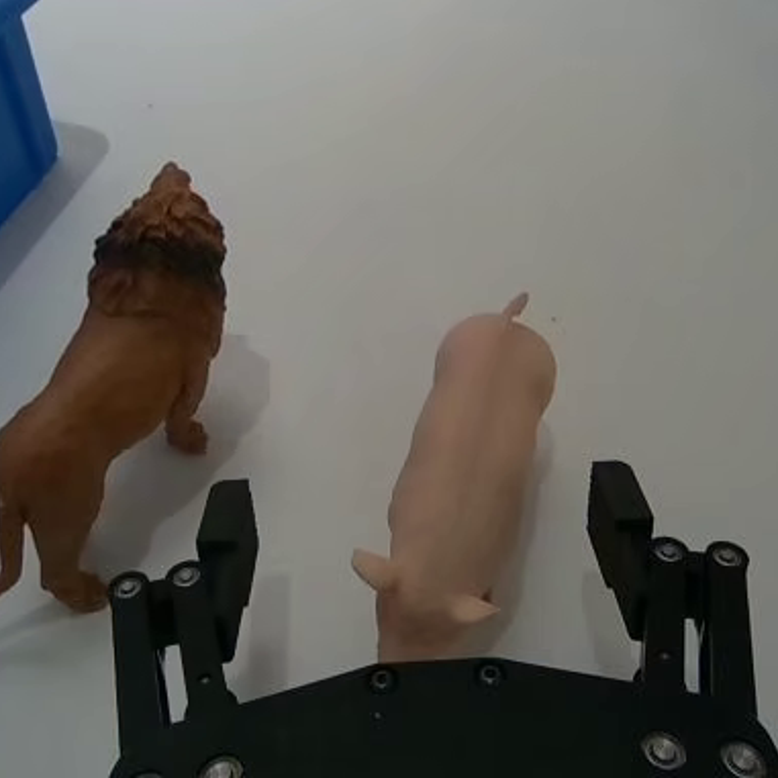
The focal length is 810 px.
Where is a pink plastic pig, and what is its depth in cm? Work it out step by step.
Pixel: (468, 431)
Endpoints: (405, 462), (526, 500)
Size in pixels = √((526 - 405)² + (500 - 462)²) = 127 px
Real size ≈ 3.0 cm
Depth = focal length · real size / size in pixels = 810 · 3.0 / 127 = 19.1 cm
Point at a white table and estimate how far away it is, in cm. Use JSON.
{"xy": [768, 207], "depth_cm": 31.7}
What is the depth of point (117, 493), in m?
0.211
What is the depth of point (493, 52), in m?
0.379
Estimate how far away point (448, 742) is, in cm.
10.1
